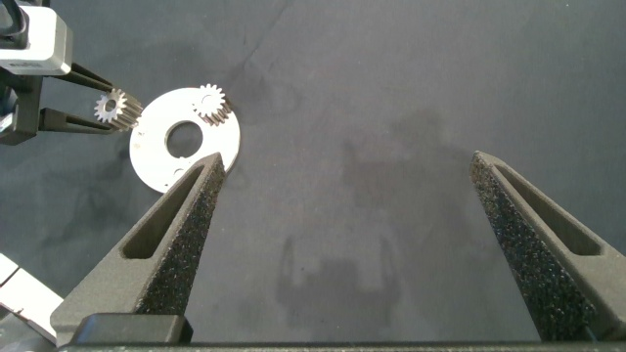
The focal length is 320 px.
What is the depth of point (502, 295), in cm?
33.6
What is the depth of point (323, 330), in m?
0.338
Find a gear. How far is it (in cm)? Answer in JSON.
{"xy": [118, 109], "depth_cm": 34.8}
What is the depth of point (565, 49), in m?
0.397
